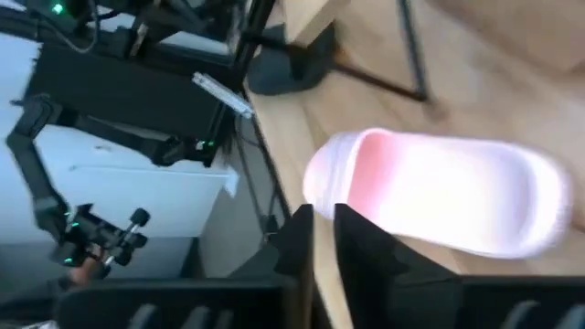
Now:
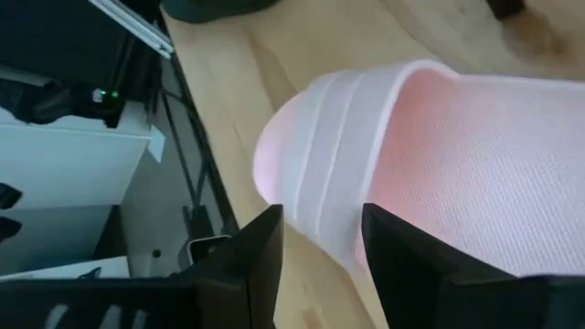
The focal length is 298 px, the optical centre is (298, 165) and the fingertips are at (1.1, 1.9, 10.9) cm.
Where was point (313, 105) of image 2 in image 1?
[330, 150]
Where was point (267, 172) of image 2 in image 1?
[310, 187]
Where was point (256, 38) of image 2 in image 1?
[306, 107]
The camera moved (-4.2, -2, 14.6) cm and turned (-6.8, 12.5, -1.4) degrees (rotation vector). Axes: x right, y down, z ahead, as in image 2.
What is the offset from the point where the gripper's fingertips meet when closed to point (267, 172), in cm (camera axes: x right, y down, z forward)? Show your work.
Match in image 1: (310, 187)
Lens distortion: small
With the camera's turn undone = (310, 187) rotated by (6.8, -12.5, 1.4) degrees = (244, 151)
Shift in x = 244 − 267 = -23 px
Pixels from centre = 244 − 298 = -54 px
Depth = (focal length × move right − pixels from centre × move ahead) / shift = (298 × (-4.2) − (-54) × 14.6) / (-23) = (-1251.6 − (-788.4)) / (-23) = -463.2 / (-23) = 20.1 cm
Right of the camera = (x − centre x) × depth / focal length = (267 − 298) × 20.1 / 298 = -2.1 cm
Down from the camera = (y − centre y) × depth / focal length = (172 − 165) × 20.1 / 298 = 0.5 cm
Offset = (right, down, depth) − fingertips = (-2.1, 0.5, 20.1) − (1.1, 1.9, 10.9) = (-3.2, -1.4, 9.2) cm
Between the fingers? no
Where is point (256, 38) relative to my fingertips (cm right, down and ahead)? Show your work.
Match in image 1: (306, 107)
Lens distortion: small
With the camera's turn undone = (306, 107) rotated by (6.8, -12.5, 1.4) degrees = (241, 67)
Shift in y = 67 − 38 = 29 px
Pixels from centre = 67 − 165 = -98 px
Depth = (focal length × move down − pixels from centre × move ahead) / shift = (298 × (-2) − (-98) × 14.6) / 29 = (-596 − (-1430.8)) / 29 = 834.8 / 29 = 28.8 cm
Right of the camera = (x − centre x) × depth / focal length = (256 − 298) × 28.8 / 298 = -4.1 cm
Down from the camera = (y − centre y) × depth / focal length = (38 − 165) × 28.8 / 298 = -12.3 cm
Offset = (right, down, depth) − fingertips = (-4.1, -12.3, 28.8) − (1.1, 1.9, 10.9) = (-5.2, -14.2, 17.9) cm
Between the fingers? no
